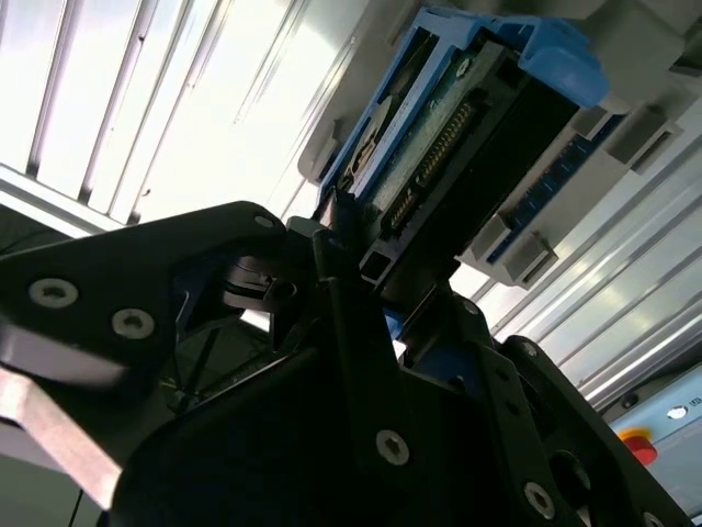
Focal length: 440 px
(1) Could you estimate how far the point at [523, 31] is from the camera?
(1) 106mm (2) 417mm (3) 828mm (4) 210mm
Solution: (1) 106mm
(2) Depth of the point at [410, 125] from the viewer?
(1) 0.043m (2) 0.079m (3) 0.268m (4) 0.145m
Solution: (4) 0.145m
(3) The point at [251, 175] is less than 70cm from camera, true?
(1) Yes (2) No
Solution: (1) Yes
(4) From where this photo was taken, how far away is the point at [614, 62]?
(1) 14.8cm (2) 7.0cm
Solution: (1) 14.8cm
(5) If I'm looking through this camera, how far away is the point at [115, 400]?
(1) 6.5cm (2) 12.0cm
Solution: (1) 6.5cm
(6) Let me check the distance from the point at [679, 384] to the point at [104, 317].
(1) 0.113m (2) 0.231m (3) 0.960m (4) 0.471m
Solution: (4) 0.471m
